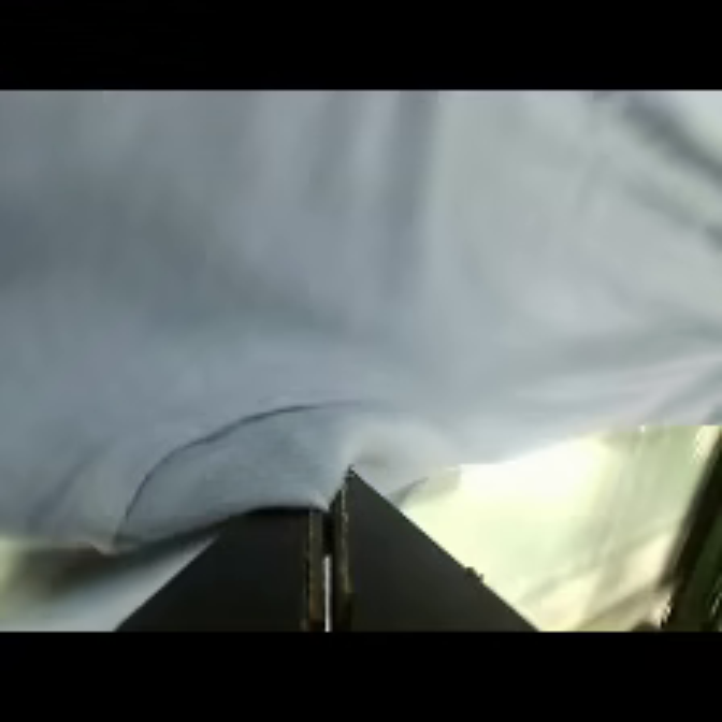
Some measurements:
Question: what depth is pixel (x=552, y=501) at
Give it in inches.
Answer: I'd say 18.4 inches.

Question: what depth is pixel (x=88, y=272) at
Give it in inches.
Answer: I'd say 7.7 inches.

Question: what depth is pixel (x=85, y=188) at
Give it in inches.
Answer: I'd say 7.3 inches.

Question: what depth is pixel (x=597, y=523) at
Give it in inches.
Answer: I'd say 21.1 inches.

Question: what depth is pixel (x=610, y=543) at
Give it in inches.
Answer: I'd say 22.5 inches.

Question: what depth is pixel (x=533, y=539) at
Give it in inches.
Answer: I'd say 18.3 inches.

